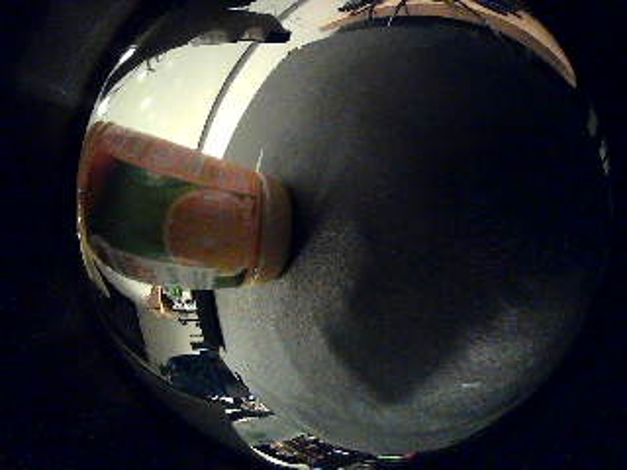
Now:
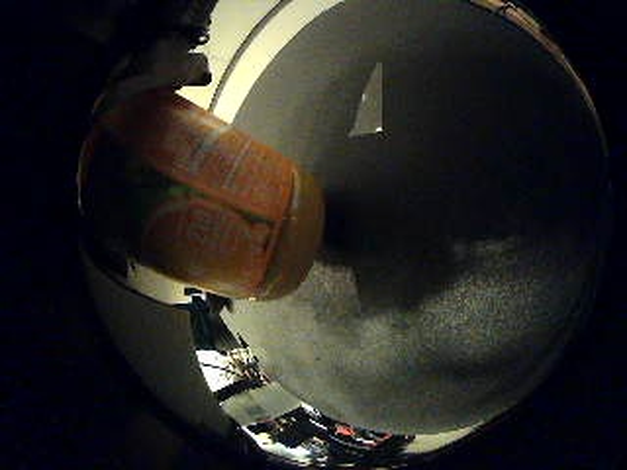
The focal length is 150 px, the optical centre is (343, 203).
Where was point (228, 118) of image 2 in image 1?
hidden
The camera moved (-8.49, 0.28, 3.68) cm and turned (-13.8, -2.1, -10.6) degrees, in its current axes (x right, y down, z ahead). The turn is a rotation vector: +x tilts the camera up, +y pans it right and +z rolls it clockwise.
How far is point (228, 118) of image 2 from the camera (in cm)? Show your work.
Match in image 1: hidden, so can't triangulate
Depth by eye: about 58.2 cm
